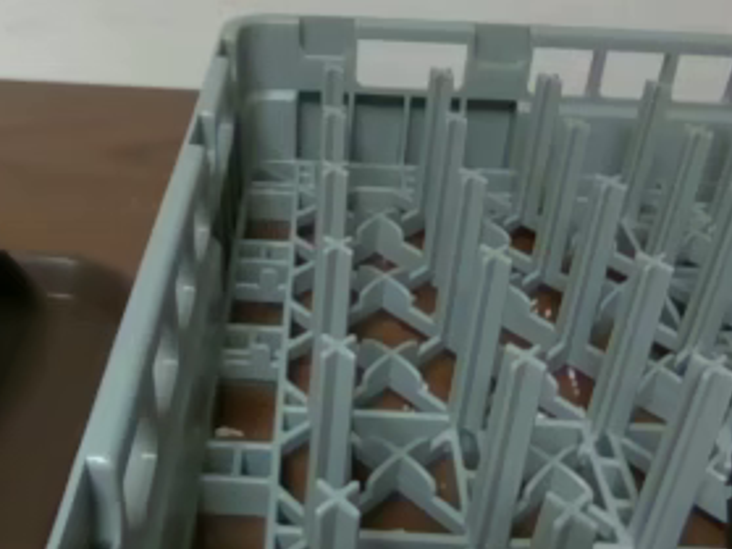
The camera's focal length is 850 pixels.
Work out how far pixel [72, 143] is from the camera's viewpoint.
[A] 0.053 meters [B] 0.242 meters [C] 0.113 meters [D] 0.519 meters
[D] 0.519 meters
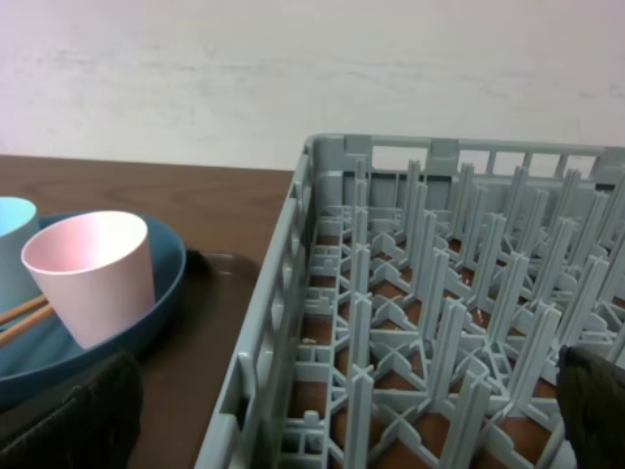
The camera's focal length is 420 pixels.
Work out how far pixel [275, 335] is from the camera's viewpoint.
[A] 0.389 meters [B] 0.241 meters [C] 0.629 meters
[B] 0.241 meters
